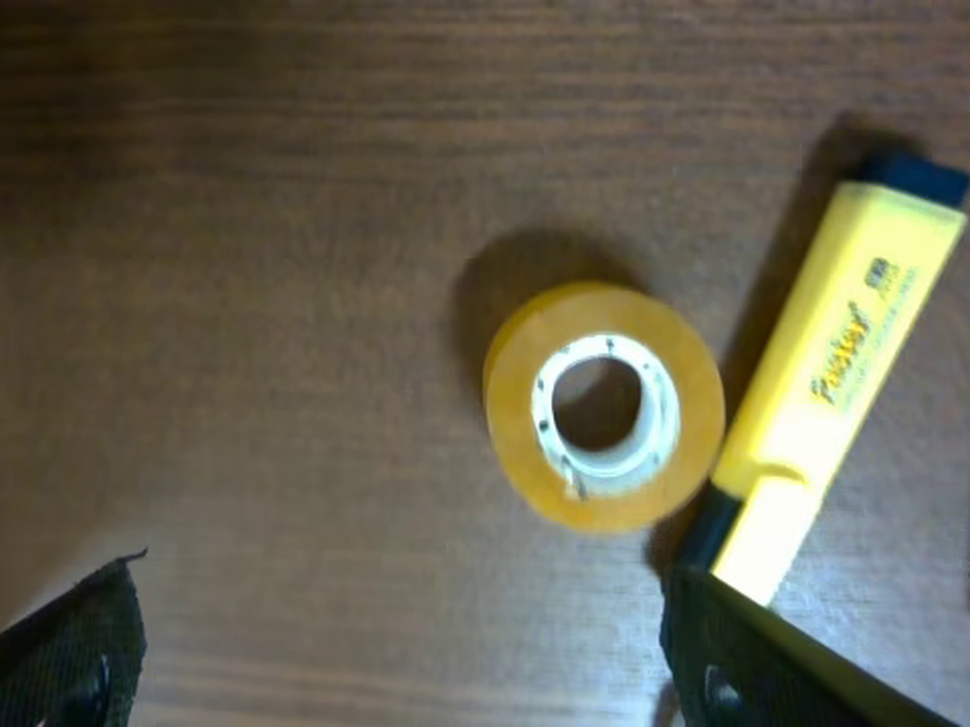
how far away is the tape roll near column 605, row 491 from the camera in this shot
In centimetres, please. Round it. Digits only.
15
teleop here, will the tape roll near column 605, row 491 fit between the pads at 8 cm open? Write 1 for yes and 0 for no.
1
